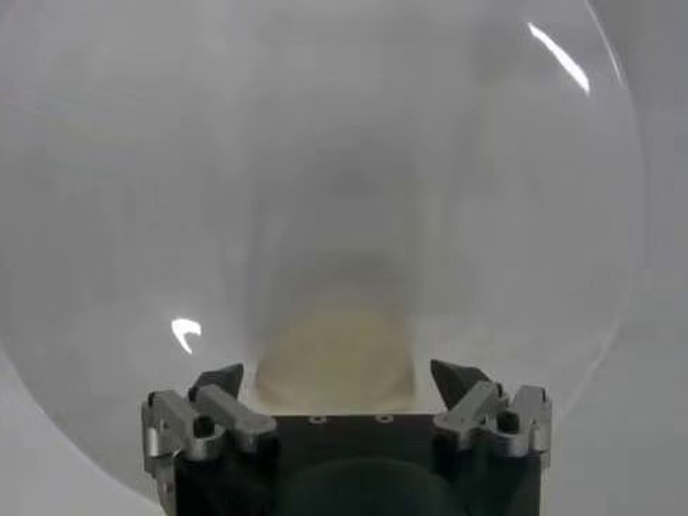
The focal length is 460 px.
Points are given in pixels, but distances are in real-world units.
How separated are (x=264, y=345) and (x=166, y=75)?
137 mm

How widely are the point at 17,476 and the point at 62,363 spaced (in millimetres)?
77

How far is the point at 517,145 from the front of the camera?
23.9cm

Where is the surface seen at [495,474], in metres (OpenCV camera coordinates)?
(0.045, 0.064, 0.138)

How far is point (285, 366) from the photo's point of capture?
0.24 metres

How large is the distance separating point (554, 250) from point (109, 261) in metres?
0.23

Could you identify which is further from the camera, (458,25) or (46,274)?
(458,25)

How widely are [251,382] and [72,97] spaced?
158mm

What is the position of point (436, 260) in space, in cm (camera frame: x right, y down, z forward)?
(4.8, 0.1, 24.4)

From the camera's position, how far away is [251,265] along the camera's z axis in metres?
0.23

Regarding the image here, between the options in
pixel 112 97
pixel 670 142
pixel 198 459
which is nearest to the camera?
pixel 198 459

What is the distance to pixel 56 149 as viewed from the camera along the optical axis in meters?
0.20

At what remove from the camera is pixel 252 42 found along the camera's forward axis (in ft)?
0.69

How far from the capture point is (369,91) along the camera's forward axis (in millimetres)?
226

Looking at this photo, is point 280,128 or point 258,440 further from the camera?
point 280,128

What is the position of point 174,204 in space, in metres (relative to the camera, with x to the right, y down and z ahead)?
(-0.081, -0.026, 0.217)

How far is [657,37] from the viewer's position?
0.25m

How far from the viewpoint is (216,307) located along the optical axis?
0.23 m

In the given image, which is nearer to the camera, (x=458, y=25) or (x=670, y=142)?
(x=458, y=25)

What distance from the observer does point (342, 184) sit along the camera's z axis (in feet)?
0.76

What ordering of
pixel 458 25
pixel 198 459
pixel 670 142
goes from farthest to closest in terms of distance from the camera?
pixel 670 142
pixel 458 25
pixel 198 459

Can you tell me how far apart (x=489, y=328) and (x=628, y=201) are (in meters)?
0.10

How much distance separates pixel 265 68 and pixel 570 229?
175 millimetres
